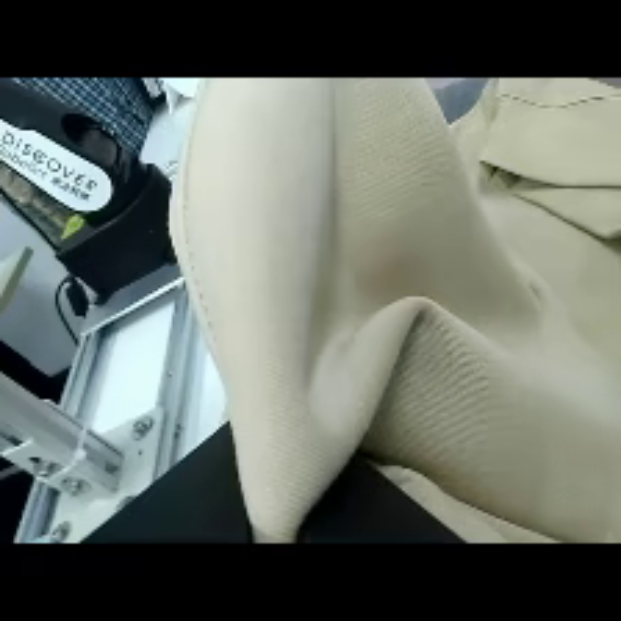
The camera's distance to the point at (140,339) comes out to 0.643 m.
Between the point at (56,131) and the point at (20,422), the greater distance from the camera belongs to the point at (56,131).
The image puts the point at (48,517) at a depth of 0.540 m.
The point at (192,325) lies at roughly 0.595 m from the camera.
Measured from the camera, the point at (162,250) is 0.670 m away.
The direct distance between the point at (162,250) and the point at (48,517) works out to 0.287 m.
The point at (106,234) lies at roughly 0.644 m from the camera.
